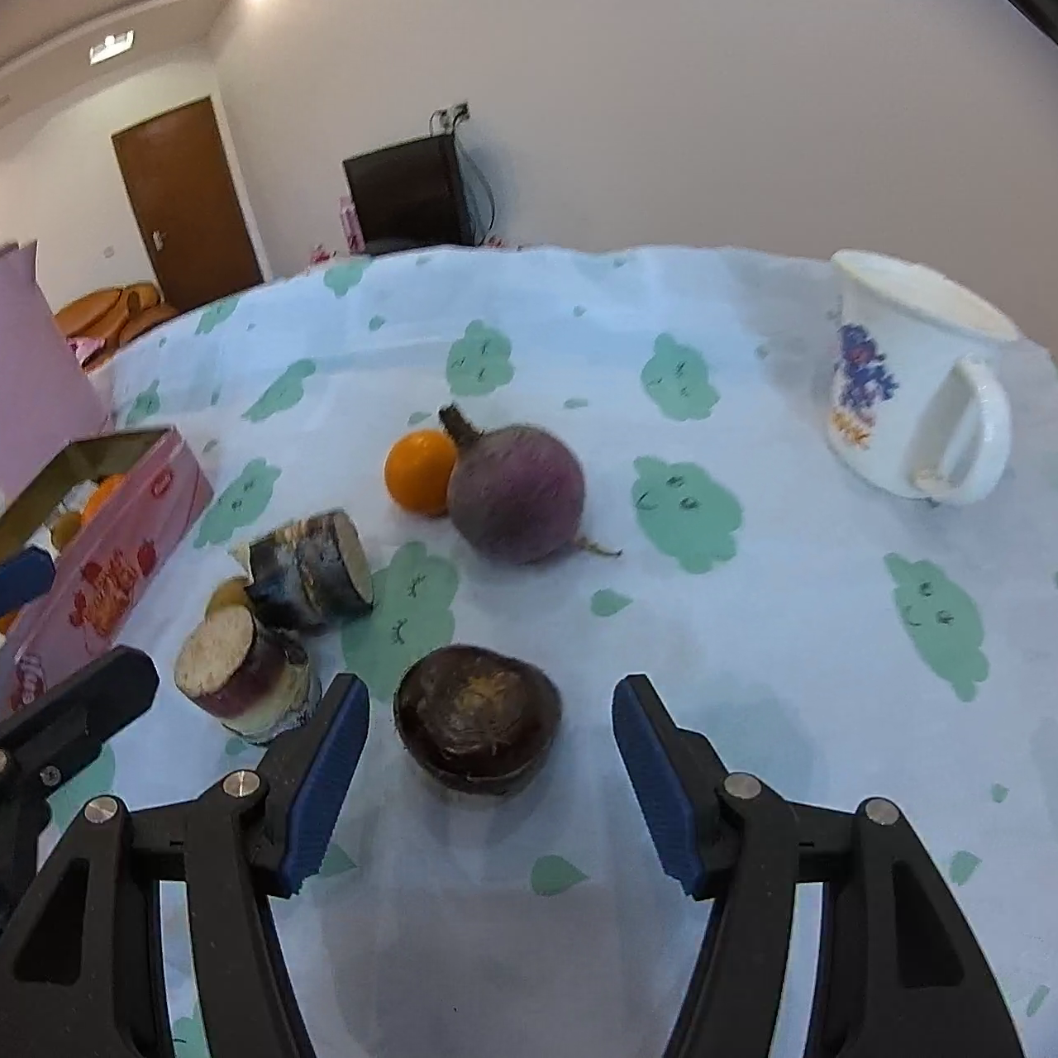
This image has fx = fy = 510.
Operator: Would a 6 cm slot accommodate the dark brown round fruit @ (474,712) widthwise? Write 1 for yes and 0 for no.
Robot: 1
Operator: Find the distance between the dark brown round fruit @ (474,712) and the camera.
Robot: 12.1 cm from the camera.
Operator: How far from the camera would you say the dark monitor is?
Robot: Looks like 150.3 cm.
